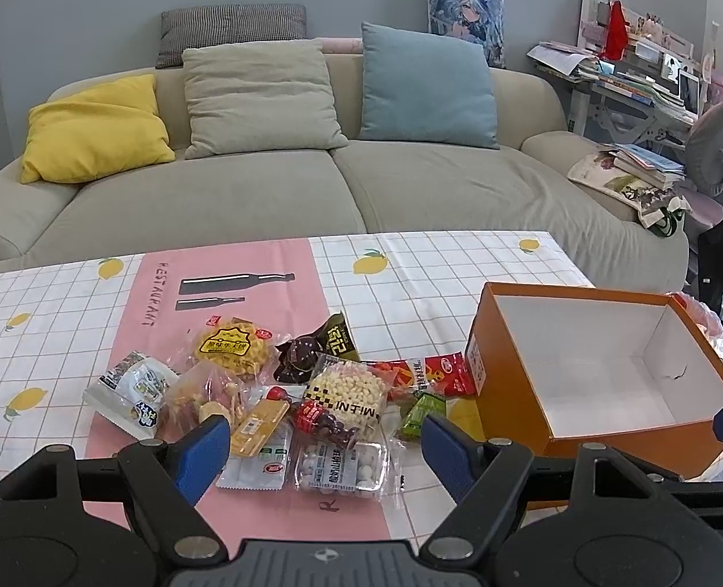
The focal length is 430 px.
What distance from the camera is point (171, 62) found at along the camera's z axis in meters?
1.13

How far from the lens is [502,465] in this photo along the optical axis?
8.7cm

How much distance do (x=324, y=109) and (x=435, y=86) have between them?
1.164ft

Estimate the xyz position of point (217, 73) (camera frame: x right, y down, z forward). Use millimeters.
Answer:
(-394, -635, 1066)

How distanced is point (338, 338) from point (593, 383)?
0.33 metres

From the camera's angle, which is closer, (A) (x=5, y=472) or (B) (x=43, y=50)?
(A) (x=5, y=472)

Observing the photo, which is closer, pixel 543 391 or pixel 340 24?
pixel 543 391

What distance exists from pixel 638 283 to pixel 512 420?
2.955 feet

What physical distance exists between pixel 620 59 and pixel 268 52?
4.676 feet

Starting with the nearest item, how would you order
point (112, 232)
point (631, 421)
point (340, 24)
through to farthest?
1. point (631, 421)
2. point (112, 232)
3. point (340, 24)

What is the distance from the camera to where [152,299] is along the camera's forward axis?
566 millimetres

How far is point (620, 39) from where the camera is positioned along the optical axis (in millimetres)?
1327

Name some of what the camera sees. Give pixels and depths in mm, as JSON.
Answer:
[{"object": "round yellow pack", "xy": [229, 345], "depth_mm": 461}, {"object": "table", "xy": [51, 305], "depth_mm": 540}, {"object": "cluttered desk", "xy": [629, 82], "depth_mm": 1116}, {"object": "thin yellow bar", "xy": [258, 427], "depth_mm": 361}, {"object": "beige sofa", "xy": [381, 194], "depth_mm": 914}, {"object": "dark brown pouch", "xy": [305, 351], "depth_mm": 465}]

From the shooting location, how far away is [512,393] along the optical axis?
0.36 metres

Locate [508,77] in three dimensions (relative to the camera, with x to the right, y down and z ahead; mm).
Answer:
(553, -797, 1389)

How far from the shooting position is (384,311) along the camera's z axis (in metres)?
0.58

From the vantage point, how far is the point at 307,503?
0.34m

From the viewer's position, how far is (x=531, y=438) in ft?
1.02
